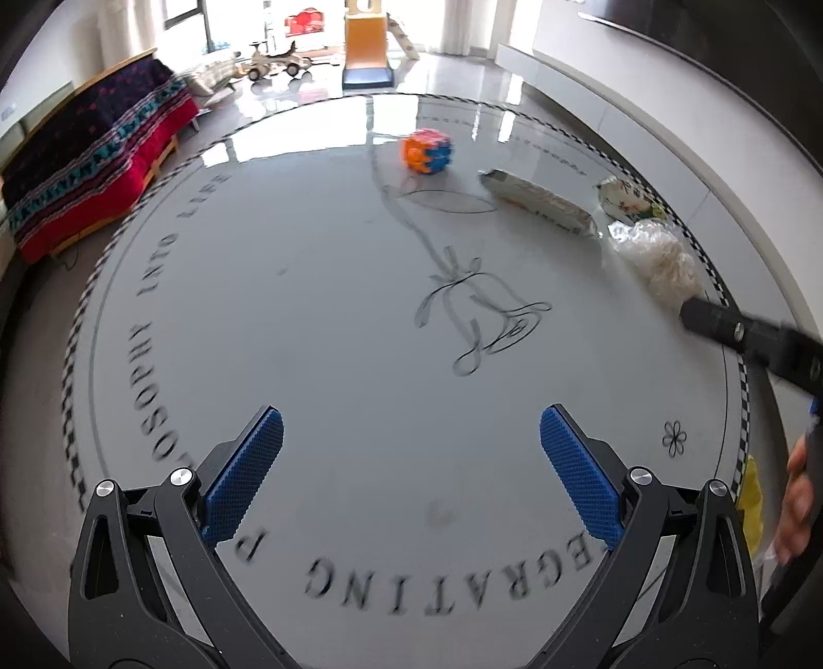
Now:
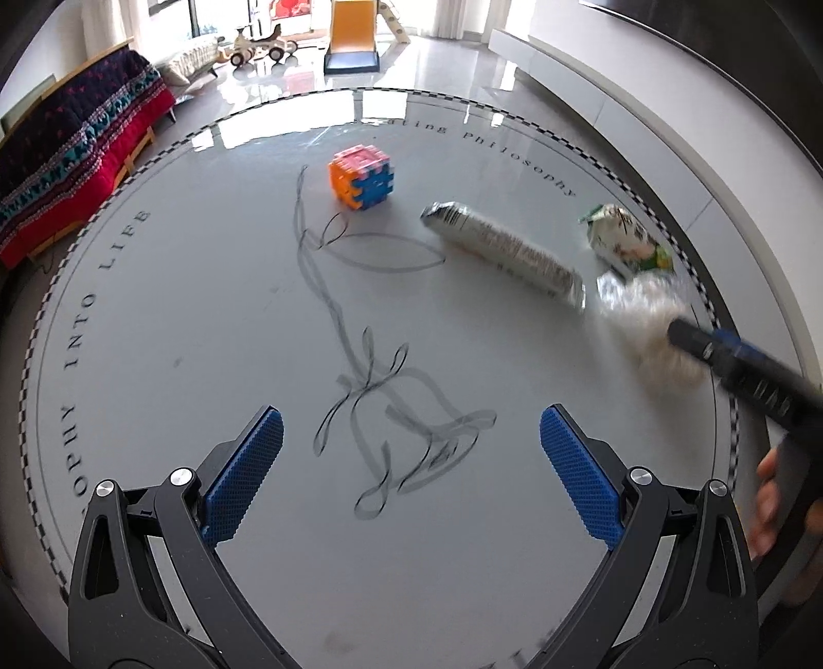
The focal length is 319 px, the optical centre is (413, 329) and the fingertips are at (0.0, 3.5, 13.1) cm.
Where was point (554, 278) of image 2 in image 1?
[578, 217]
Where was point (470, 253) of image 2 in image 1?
[514, 204]
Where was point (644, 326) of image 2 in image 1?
[647, 251]
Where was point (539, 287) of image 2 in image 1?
[567, 226]
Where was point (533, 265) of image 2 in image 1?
[562, 208]
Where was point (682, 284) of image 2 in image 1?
[674, 229]
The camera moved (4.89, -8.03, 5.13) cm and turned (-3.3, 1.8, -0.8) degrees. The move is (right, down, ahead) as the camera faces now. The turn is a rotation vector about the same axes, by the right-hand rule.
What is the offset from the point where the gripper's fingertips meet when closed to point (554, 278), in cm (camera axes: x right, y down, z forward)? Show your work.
In image 1: (578, 217)
Lens distortion: too large to triangulate
Estimated depth ≈ 19.7 cm
Right of the camera ≈ 9.5 cm
Down from the camera ≈ -3.4 cm
From the fingertips = (right, down, depth) - fingertips = (9.5, -3.4, 19.7) - (0.0, 3.5, 13.1) = (9.5, -6.9, 6.6) cm
Between the fingers? no
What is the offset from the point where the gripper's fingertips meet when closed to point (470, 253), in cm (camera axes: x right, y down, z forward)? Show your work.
In image 1: (514, 204)
Lens distortion: too large to triangulate
Estimated depth ≈ 23.1 cm
Right of the camera ≈ 4.3 cm
Down from the camera ≈ -5.7 cm
From the fingertips = (right, down, depth) - fingertips = (4.3, -5.7, 23.1) - (0.0, 3.5, 13.1) = (4.3, -9.2, 10.0) cm
Between the fingers? no
